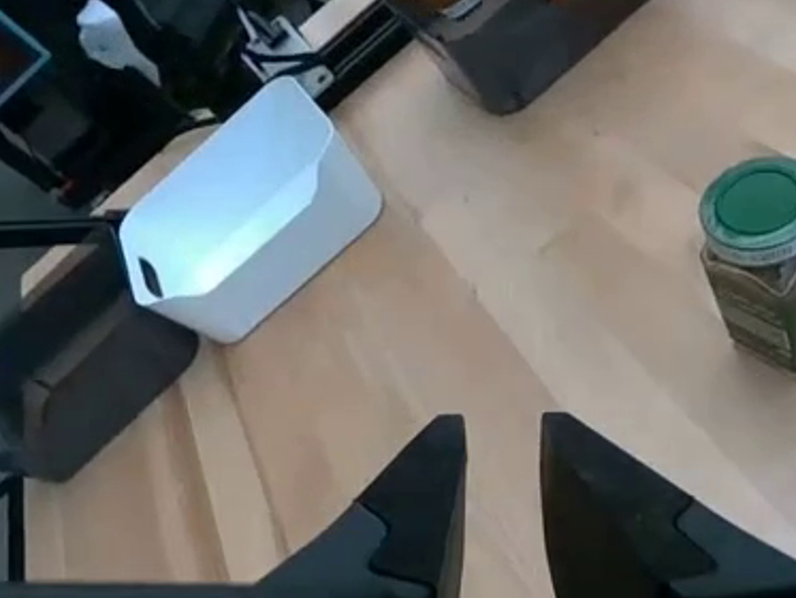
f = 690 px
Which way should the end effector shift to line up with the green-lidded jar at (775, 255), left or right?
right

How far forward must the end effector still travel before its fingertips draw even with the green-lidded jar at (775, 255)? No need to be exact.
roughly 151 millimetres

